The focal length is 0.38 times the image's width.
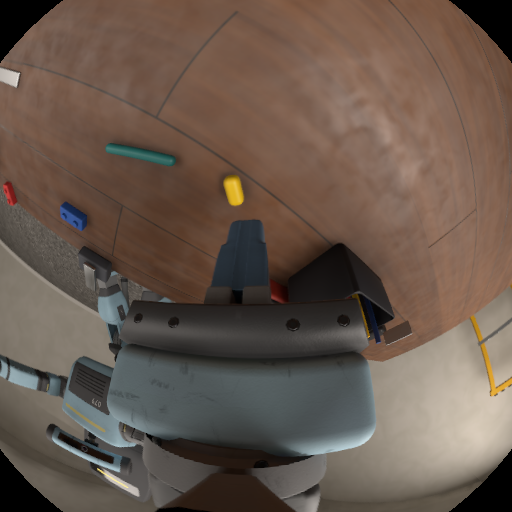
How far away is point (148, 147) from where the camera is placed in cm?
17.3

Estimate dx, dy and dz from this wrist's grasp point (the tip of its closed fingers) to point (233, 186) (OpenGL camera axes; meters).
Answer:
(-0.020, 0.064, -0.063)

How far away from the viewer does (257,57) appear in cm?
10.9

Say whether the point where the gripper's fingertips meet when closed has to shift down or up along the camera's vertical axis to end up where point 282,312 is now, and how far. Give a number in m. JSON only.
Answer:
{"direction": "down", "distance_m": 0.029}

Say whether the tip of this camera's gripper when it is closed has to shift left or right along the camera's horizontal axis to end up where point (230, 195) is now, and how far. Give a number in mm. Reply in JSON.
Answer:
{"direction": "left", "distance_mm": 24}

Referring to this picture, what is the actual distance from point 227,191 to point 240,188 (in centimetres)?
1.4

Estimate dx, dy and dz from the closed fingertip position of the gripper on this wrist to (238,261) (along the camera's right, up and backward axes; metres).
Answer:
(-0.004, -0.012, 0.038)

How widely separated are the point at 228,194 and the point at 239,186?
0.59 inches

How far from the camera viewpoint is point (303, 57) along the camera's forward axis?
10.5 centimetres

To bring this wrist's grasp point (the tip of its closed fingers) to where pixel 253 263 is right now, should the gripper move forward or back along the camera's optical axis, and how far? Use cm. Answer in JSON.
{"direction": "back", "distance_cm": 4.1}

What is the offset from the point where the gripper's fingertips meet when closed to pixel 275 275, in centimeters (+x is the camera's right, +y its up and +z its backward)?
(3.7, -4.3, -19.6)

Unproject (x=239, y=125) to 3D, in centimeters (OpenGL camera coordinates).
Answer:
(-1.6, 13.0, -16.1)

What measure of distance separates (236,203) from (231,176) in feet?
0.103

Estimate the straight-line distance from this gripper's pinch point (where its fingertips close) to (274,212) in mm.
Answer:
118

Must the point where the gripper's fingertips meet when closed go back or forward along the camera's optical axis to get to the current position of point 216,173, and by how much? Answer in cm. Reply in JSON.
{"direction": "forward", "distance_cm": 7.0}

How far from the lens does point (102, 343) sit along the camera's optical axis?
8.228 ft

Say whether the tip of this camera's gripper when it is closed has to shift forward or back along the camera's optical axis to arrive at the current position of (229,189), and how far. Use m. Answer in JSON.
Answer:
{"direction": "forward", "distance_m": 0.066}

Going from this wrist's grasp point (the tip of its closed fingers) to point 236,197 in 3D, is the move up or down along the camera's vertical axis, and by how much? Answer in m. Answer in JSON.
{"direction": "up", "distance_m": 0.054}

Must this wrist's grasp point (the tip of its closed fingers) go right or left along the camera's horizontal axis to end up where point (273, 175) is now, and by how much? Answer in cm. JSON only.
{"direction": "right", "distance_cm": 2.4}

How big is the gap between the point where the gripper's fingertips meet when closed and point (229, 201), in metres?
0.098
